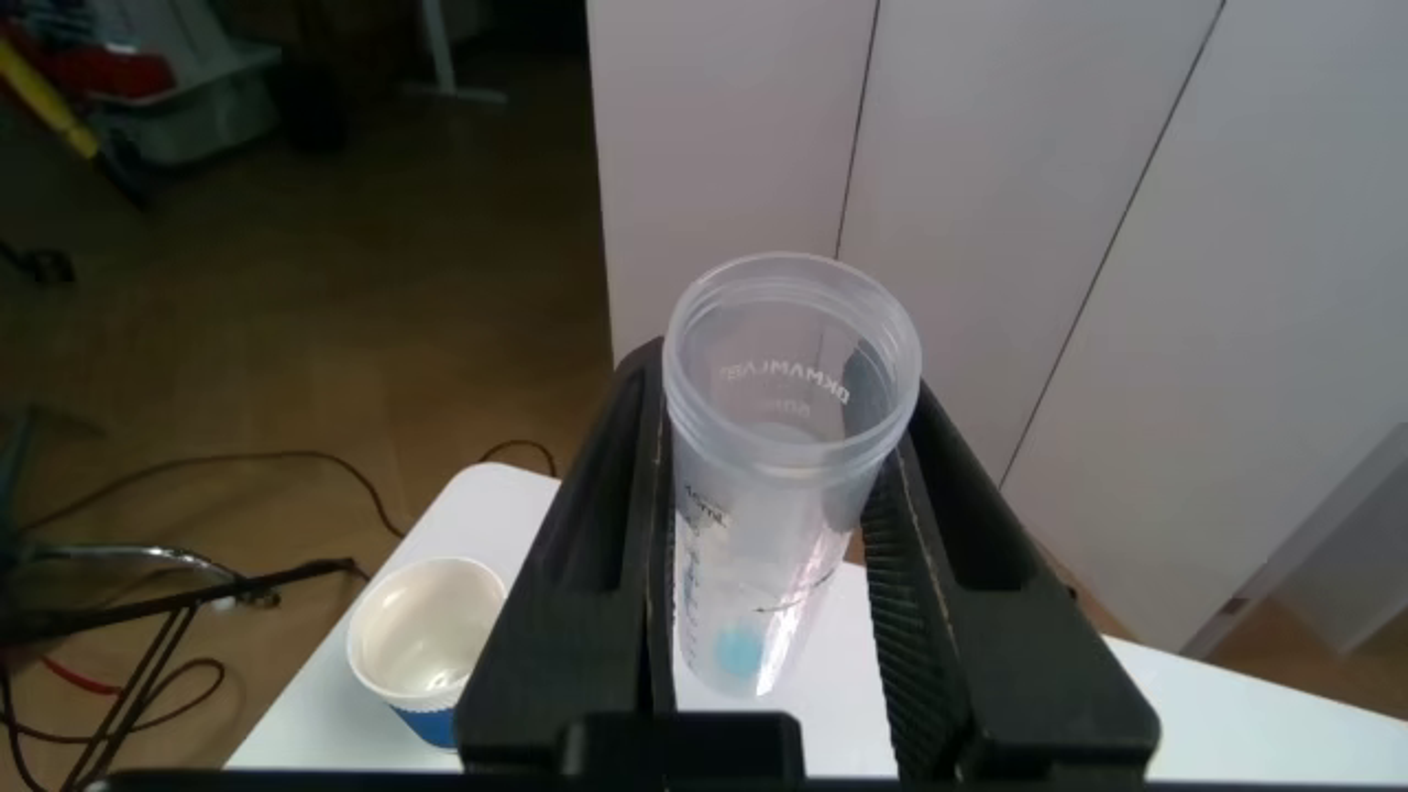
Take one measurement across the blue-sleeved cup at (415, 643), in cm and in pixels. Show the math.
Actual size ≈ 7.8 cm
Opposite edges: (394, 709), (445, 557)
Size in pixels = √((445 - 394)² + (709 - 557)²) = 160 px
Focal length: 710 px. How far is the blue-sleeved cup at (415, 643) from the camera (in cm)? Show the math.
Depth = focal length × actual size / size in pixels = 710 × 7.8 / 160 = 34.6 cm
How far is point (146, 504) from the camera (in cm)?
151.0
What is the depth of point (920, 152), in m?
1.055
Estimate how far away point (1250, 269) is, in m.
0.874
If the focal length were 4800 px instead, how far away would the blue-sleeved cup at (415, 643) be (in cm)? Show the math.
Depth = focal length × actual size / size in pixels = 4800 × 7.8 / 160 = 234.0 cm
